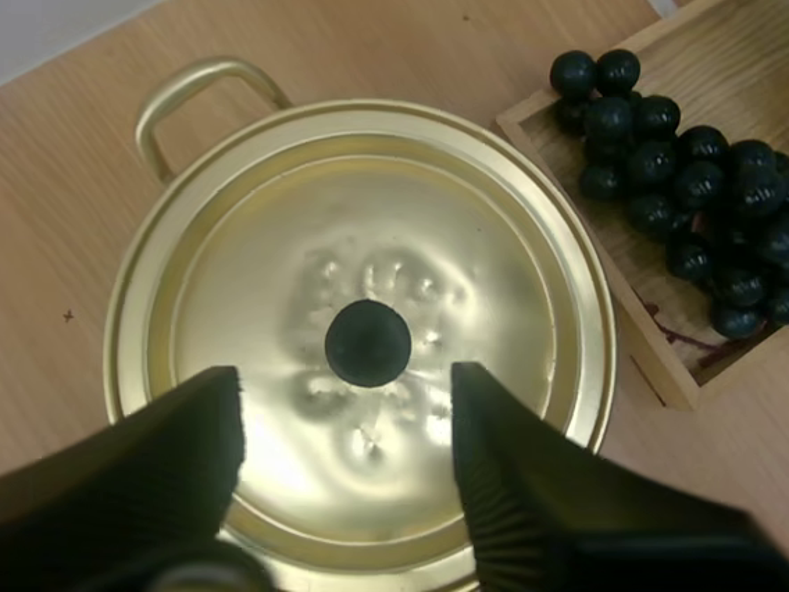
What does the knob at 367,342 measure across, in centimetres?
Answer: Approx. 2.5 cm
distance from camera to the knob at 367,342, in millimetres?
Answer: Approx. 157 mm
